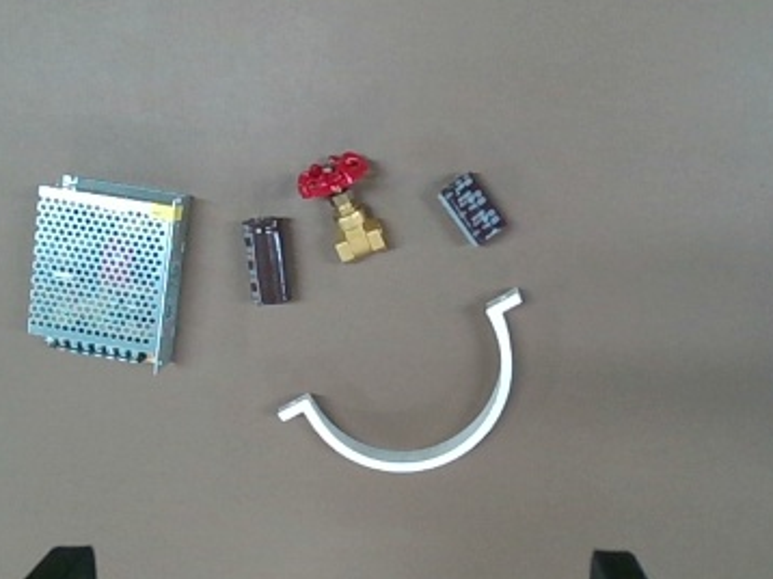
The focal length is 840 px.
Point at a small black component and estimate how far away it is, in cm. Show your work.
Location: (471, 210)
Opposite edges: (453, 182), (491, 237)
Size in the image = √((491 − 453)² + (237 − 182)²) = 67 px
Physical size ≈ 4.7 cm
Distance from the camera = focal length × physical size ÷ size in the image = 840 × 4.7 ÷ 67 = 58.9 cm
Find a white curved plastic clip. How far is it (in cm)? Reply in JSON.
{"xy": [357, 452], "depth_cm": 63.0}
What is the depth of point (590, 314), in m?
0.621
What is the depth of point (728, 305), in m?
0.614
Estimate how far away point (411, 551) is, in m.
0.659
